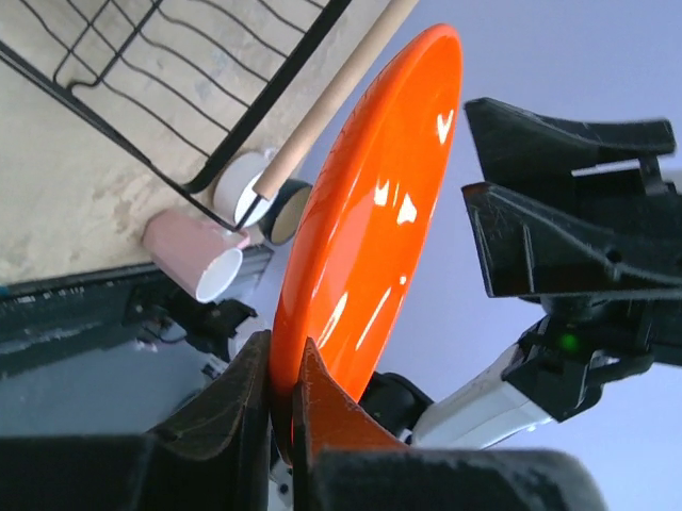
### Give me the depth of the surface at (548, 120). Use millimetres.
259 millimetres

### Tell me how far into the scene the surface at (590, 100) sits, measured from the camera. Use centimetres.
76.5 centimetres

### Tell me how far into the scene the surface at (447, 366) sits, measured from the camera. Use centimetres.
87.2 centimetres

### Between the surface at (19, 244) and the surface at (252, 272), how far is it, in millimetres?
543 millimetres

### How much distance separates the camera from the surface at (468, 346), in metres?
0.857 metres

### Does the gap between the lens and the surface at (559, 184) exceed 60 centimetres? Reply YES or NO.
NO

